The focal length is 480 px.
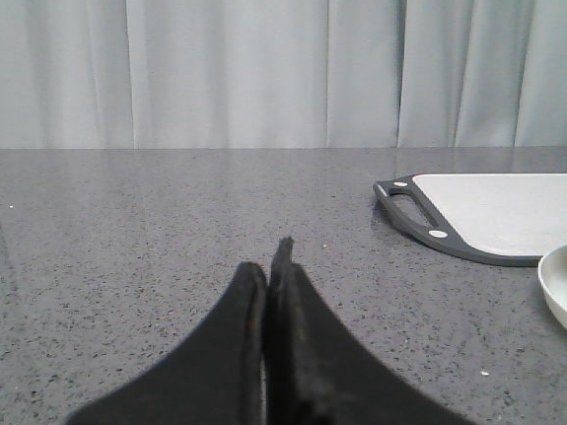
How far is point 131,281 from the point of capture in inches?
14.27

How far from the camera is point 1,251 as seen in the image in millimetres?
413

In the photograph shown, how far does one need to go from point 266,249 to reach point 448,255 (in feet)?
0.491

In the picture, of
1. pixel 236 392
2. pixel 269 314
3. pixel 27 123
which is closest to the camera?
pixel 236 392

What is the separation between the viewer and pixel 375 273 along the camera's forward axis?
373 mm

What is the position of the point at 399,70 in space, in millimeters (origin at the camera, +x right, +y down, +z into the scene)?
(179, -218, 738)

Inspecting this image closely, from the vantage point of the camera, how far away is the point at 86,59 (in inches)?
28.52

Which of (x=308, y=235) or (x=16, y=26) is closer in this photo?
(x=308, y=235)

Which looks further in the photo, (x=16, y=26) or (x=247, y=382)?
(x=16, y=26)

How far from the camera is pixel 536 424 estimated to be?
23.4 cm

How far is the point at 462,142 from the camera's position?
78.2 cm

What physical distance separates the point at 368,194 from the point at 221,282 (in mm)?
252

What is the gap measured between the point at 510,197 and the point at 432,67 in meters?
0.295

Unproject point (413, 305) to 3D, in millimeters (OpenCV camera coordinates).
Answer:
(87, 62, 331)

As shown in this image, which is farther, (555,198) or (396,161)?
(396,161)

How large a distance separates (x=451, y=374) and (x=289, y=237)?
20.2 cm

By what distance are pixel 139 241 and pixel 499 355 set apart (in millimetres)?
297

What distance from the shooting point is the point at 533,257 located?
385mm

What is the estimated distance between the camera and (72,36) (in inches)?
28.01

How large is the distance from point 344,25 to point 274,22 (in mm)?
104

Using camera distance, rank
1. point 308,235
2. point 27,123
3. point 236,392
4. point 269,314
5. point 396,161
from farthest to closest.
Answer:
point 27,123
point 396,161
point 308,235
point 269,314
point 236,392

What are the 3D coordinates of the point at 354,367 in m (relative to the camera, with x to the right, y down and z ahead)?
(0.011, 0.023, 0.075)

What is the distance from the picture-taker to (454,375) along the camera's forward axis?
26.6 centimetres
